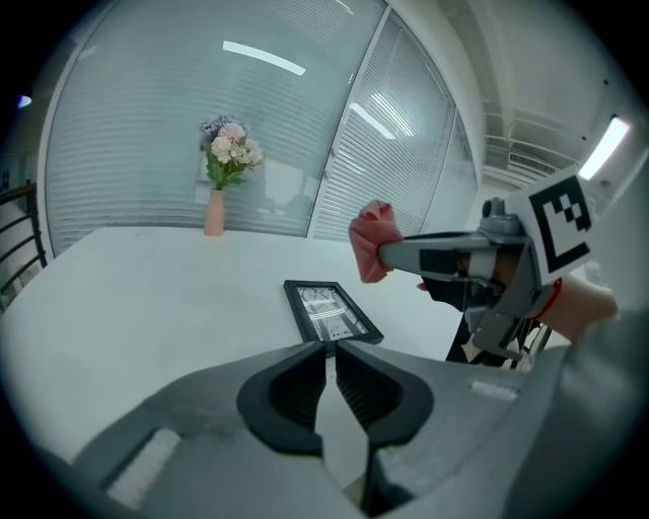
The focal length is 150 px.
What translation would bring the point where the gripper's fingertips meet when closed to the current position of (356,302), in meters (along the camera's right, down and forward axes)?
(0.051, 0.028, 0.185)

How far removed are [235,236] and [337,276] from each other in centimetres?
32.4

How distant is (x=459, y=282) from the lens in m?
0.114

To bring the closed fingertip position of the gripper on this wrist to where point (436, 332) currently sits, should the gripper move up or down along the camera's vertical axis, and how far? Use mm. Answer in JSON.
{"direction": "down", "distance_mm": 97}

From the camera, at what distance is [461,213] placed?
1863 mm

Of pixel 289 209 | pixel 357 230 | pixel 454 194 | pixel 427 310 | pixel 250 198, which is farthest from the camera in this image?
pixel 454 194

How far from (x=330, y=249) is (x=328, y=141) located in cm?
43.0

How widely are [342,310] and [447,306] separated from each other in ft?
1.315

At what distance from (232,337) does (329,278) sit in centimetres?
24.3

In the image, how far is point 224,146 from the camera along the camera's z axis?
0.775 feet

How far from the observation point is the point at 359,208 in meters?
0.736

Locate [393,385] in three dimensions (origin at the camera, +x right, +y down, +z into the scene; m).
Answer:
(0.028, 0.052, 0.051)

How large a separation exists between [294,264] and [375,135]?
2.324 ft

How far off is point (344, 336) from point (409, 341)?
0.129 meters

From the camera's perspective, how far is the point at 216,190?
0.330 meters

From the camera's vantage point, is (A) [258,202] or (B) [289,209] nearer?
(A) [258,202]

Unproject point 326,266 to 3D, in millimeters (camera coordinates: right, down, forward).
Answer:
(-1, 13, 418)

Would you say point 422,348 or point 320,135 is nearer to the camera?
point 422,348

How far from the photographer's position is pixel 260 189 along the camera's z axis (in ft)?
1.560

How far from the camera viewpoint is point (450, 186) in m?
1.271

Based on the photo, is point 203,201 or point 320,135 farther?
point 320,135

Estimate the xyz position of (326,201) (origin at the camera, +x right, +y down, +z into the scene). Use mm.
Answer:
(-2, -257, 624)

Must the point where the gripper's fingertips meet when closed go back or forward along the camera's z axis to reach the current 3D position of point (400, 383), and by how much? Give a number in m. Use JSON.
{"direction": "back", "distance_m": 0.062}

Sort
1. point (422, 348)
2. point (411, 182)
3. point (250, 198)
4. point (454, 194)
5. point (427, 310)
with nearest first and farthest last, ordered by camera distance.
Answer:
point (422, 348)
point (427, 310)
point (250, 198)
point (411, 182)
point (454, 194)

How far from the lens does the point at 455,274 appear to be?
0.322ft

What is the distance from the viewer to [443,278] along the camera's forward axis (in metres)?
0.105

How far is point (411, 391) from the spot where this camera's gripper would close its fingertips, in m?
0.072
